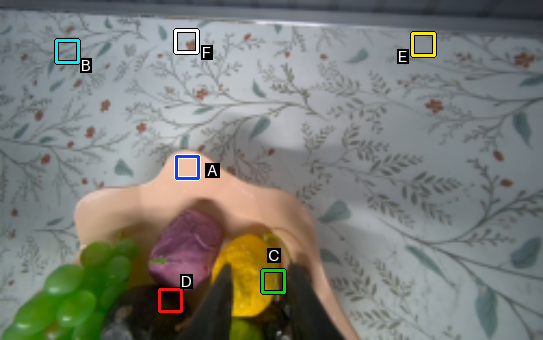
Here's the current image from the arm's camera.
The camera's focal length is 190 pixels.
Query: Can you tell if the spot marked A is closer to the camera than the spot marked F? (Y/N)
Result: Y
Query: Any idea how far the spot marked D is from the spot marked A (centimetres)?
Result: About 9 centimeters
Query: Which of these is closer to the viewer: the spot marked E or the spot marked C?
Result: The spot marked C
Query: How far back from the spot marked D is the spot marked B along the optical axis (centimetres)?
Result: About 17 centimeters
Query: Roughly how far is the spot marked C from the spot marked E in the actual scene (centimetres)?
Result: About 27 centimeters
